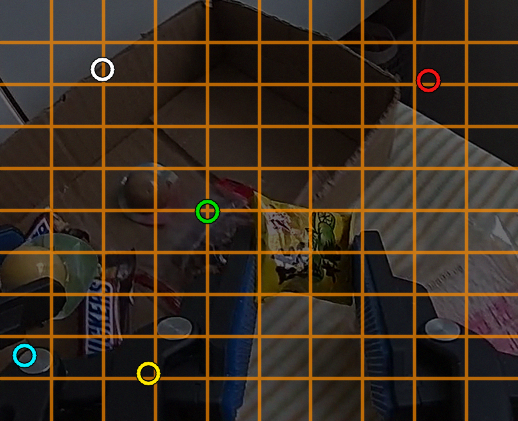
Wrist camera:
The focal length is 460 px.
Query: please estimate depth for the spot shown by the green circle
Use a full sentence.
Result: The spot shown by the green circle sits 24.9cm from the camera.
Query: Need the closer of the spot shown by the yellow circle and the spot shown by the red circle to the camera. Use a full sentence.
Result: Of the spot shown by the yellow circle and the spot shown by the red circle, the one in front from the camera's view is the spot shown by the yellow circle.
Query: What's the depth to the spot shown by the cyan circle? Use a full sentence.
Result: The distance between the lens and the spot shown by the cyan circle is 7.3cm.
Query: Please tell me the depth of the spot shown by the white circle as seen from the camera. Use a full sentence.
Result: From where the picture was taken, the spot shown by the white circle is about 27.4cm away.
